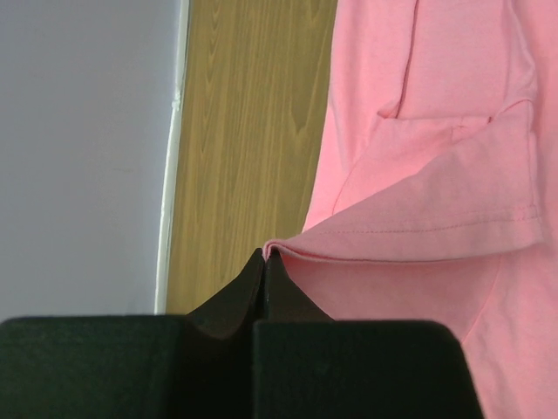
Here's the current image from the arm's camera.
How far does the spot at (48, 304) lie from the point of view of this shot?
0.476 m
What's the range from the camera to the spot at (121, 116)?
0.488 m
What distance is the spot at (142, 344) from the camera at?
0.031 m
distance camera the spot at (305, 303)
0.087 m
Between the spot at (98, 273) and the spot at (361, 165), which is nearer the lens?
The spot at (361, 165)
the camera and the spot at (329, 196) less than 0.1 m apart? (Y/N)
N
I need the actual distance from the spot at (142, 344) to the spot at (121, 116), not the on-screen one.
0.528 m
